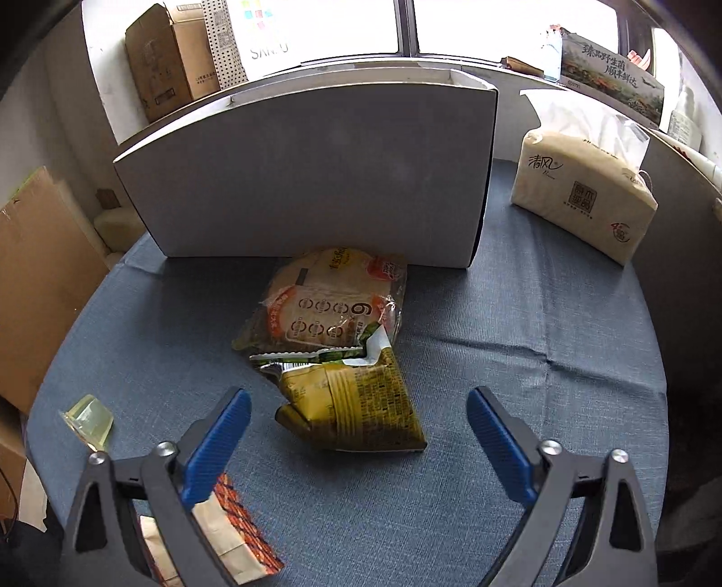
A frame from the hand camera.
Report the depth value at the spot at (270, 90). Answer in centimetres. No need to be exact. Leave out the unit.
25
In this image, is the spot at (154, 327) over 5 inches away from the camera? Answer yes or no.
yes
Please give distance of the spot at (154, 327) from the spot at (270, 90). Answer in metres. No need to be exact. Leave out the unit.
0.30
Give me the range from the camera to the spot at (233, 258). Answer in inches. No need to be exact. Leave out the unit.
8
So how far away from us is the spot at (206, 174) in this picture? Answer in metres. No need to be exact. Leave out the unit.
0.15
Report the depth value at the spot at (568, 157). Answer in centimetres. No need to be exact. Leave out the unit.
15
